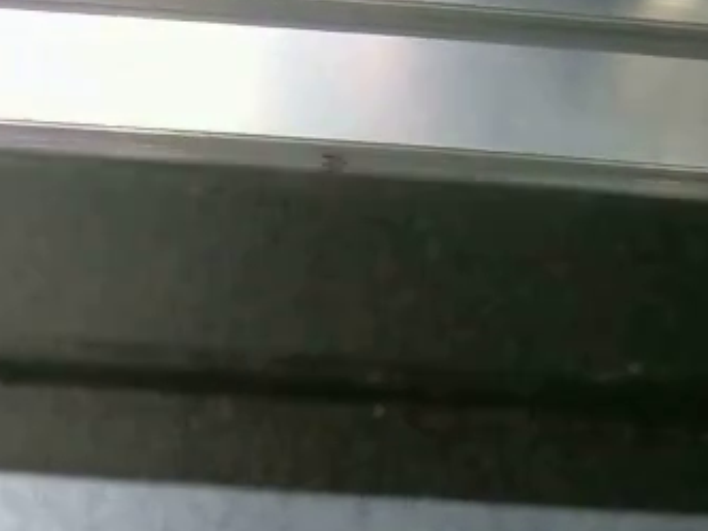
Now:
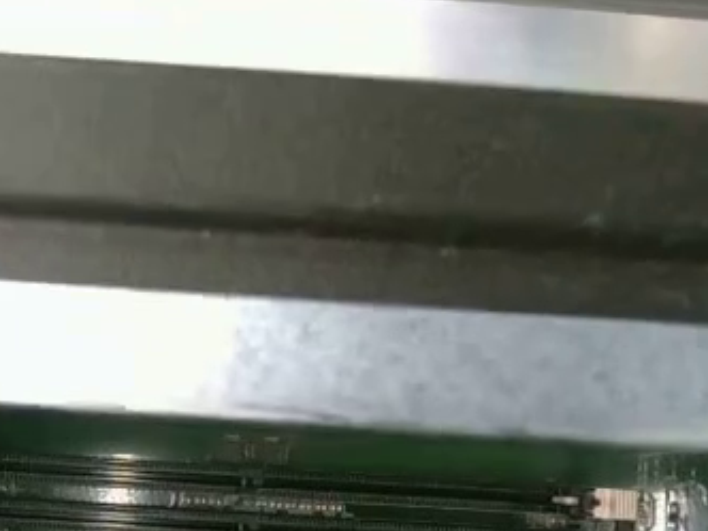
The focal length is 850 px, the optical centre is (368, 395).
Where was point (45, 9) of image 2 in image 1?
[60, 51]
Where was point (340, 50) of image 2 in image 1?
[368, 94]
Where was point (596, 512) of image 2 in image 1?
out of view
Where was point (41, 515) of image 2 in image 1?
out of view
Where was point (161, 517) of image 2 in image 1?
out of view
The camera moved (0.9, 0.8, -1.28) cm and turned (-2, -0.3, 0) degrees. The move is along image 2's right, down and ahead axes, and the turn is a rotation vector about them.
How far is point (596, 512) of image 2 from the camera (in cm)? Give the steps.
Same point in image 1: out of view, so can't triangulate
Estimated depth ≈ 17.8 cm
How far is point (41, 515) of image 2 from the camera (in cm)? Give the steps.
Same point in image 1: out of view, so can't triangulate
Estimated depth ≈ 18.8 cm
